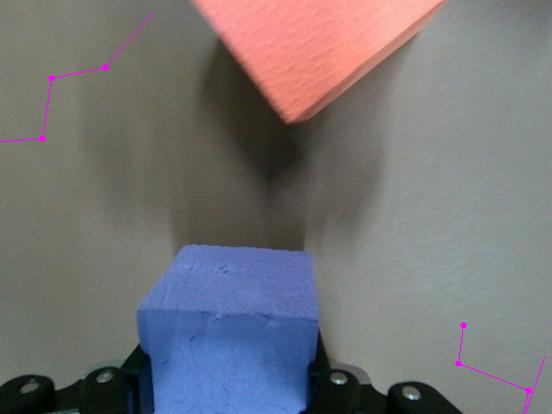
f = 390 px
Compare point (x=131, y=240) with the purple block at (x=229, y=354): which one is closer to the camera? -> the purple block at (x=229, y=354)
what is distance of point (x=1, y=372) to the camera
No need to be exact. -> 10 inches
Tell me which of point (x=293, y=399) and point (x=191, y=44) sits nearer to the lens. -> point (x=293, y=399)
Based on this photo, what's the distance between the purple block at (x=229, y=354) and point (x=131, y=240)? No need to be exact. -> 4 inches
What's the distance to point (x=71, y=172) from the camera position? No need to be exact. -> 8 inches
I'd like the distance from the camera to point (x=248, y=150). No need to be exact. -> 7 inches
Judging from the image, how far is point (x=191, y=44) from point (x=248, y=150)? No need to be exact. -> 2 inches
